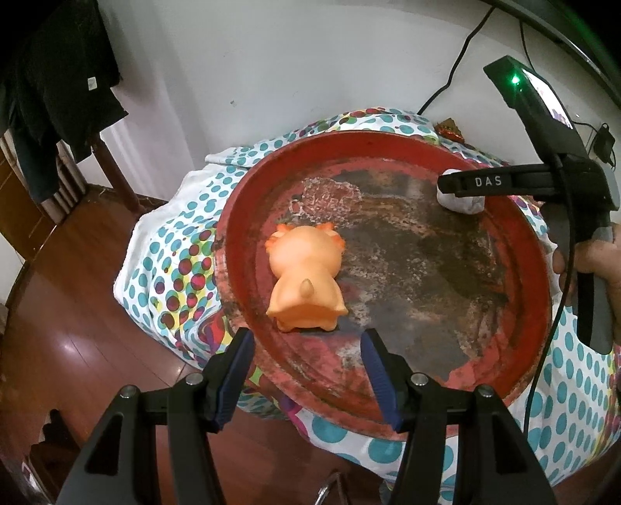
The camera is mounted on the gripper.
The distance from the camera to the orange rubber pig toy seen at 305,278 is 5.6 inches.
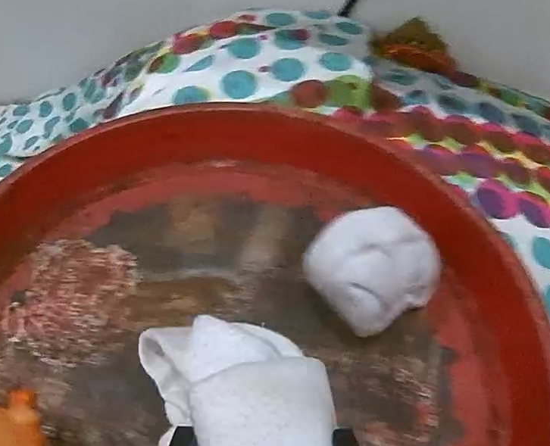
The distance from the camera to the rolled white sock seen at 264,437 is 3.9 inches.
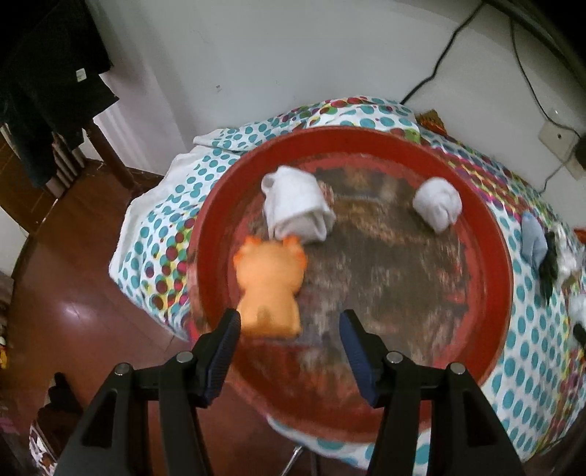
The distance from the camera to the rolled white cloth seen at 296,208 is 6.8 inches.
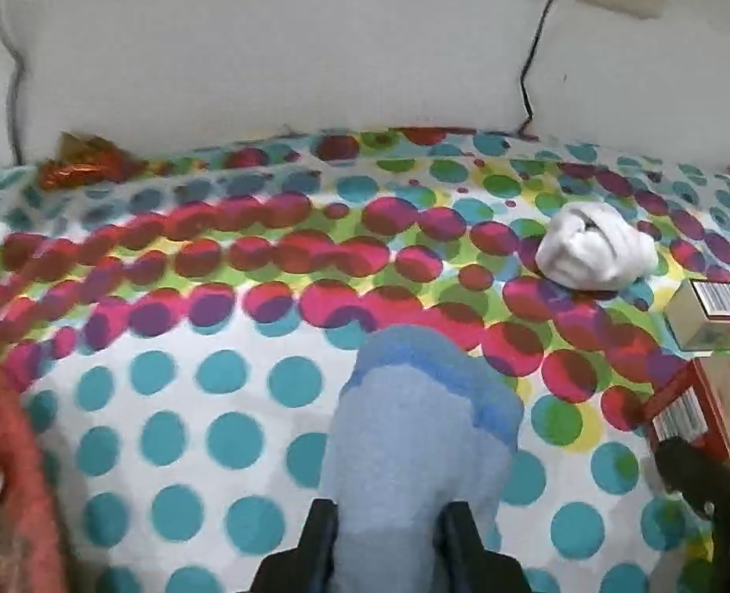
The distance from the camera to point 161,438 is 7.5 inches.
